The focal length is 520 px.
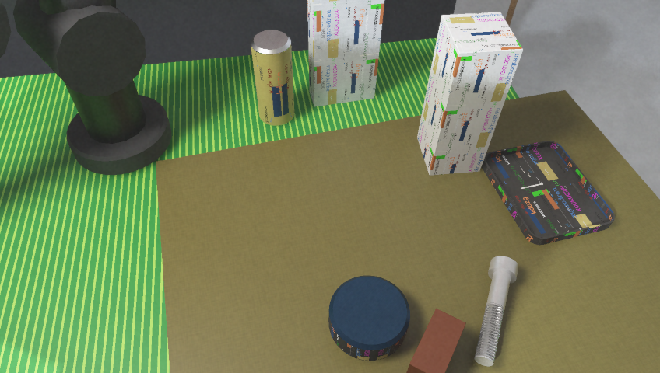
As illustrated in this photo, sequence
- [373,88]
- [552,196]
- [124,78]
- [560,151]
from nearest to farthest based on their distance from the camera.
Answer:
[124,78] → [552,196] → [560,151] → [373,88]

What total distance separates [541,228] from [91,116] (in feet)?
1.91

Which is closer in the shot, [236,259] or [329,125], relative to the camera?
[236,259]

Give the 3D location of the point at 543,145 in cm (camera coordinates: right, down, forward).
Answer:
(30.5, -5.8, 73.5)

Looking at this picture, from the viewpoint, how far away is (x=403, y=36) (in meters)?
1.08

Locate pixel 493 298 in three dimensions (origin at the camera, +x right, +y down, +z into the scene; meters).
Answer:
(0.178, 0.121, 0.559)

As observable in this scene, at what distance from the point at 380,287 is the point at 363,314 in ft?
0.12

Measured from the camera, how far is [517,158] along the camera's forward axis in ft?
2.37

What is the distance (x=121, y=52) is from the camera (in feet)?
1.93

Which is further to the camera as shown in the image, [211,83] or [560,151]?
[211,83]

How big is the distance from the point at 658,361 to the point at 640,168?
1578mm

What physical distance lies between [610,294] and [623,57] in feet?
6.96

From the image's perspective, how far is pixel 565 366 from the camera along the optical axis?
53.6 cm

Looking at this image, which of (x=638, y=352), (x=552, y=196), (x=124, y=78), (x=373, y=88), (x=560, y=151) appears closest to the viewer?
(x=638, y=352)

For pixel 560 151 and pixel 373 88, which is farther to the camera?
pixel 373 88

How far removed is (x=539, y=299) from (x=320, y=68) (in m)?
0.42

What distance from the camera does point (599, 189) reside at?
0.69 metres

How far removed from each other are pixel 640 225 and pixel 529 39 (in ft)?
6.46

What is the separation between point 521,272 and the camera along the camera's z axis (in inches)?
23.92

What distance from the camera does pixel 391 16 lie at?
1.04 meters

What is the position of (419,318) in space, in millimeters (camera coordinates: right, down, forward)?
(98, 145, 568)

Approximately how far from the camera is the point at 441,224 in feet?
2.13

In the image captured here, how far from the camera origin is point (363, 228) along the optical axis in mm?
645
